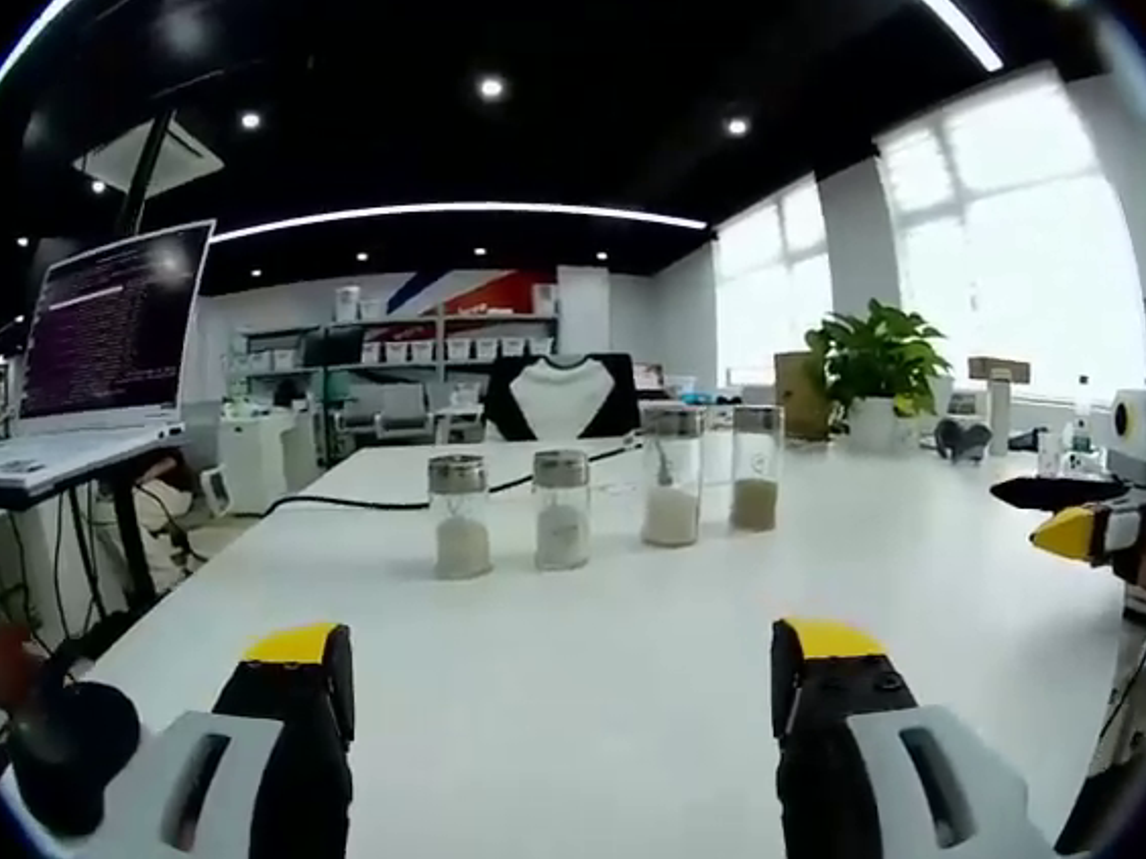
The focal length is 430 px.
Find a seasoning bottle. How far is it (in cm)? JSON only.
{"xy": [459, 475], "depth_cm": 30.0}
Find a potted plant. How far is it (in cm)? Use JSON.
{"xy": [874, 363], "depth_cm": 79.9}
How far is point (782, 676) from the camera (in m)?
0.079
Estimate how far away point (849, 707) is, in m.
0.054
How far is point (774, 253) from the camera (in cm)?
324.8
